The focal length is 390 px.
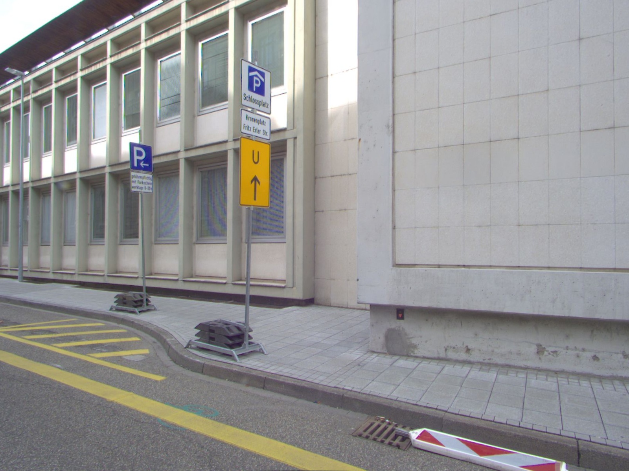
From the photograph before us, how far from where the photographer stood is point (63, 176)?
1506 cm

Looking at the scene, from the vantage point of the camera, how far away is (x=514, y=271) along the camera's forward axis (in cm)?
469

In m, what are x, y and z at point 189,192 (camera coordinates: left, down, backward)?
(3.76, -1.24, -11.48)

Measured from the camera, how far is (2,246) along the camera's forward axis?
60.7ft

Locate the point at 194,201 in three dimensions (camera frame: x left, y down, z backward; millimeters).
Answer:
(3640, -990, -11581)

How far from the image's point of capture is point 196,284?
1094 cm

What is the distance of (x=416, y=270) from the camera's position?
5.17m

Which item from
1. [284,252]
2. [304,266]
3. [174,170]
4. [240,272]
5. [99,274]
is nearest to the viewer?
[304,266]

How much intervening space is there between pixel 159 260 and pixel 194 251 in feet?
5.38

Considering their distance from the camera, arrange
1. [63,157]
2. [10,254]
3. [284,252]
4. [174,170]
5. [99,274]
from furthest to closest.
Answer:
1. [10,254]
2. [63,157]
3. [99,274]
4. [174,170]
5. [284,252]

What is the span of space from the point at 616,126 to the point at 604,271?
153 cm

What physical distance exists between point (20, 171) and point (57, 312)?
466 inches

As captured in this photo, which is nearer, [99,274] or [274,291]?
[274,291]

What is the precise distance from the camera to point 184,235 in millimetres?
11327

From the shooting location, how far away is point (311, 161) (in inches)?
373

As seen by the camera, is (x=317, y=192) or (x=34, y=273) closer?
(x=317, y=192)

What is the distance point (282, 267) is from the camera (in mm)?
9834

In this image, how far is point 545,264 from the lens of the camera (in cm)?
459

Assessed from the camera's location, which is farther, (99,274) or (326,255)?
(99,274)

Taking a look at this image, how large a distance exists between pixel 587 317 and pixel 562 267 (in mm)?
565

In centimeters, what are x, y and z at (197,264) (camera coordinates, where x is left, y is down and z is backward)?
(352, 83, -1141)

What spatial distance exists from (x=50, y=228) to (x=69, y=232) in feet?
5.43

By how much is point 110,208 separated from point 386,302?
11.6 m
